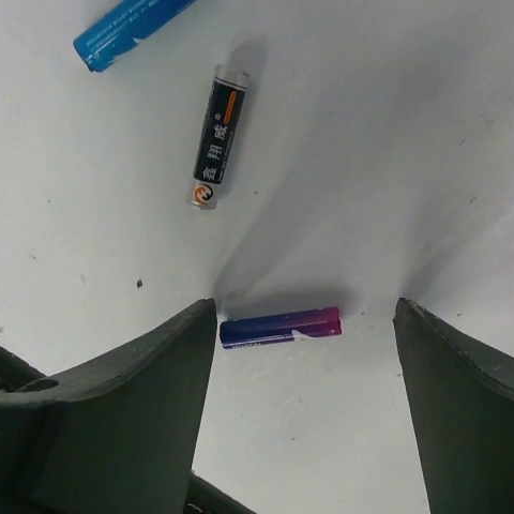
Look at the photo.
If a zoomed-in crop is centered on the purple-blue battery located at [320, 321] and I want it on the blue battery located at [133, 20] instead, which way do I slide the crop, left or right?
Left.

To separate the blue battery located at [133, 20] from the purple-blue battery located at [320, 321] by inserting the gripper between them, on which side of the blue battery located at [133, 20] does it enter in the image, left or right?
Right.

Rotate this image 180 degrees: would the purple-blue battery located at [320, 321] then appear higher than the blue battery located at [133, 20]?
Yes.

